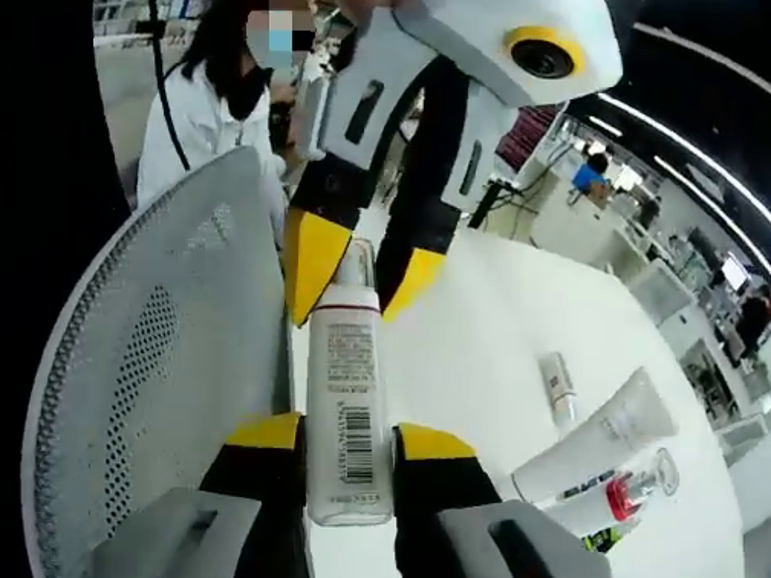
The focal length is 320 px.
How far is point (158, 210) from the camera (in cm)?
15.7
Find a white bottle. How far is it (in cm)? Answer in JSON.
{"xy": [351, 483], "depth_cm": 8.5}
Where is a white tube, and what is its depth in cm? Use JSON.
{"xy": [577, 448], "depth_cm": 17.8}
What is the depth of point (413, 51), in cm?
10.4
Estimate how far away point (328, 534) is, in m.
0.186
